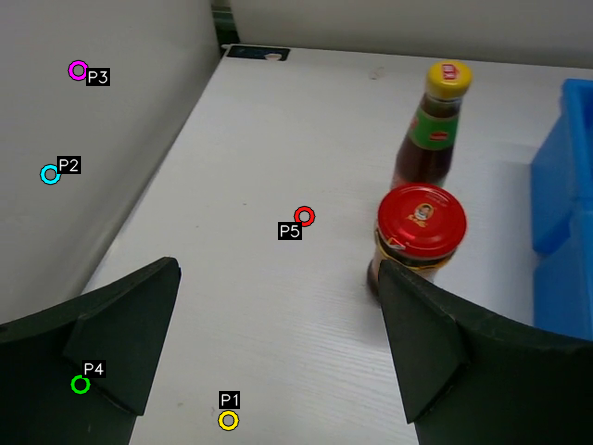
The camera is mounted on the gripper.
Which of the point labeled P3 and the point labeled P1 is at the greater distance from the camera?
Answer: The point labeled P3
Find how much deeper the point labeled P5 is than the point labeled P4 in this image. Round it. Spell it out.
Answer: Thirty-six centimetres
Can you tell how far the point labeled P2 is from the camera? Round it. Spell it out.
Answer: Forty centimetres
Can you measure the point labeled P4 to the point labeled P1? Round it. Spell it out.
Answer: Twenty-nine centimetres
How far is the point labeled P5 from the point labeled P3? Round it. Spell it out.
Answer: Thirty centimetres
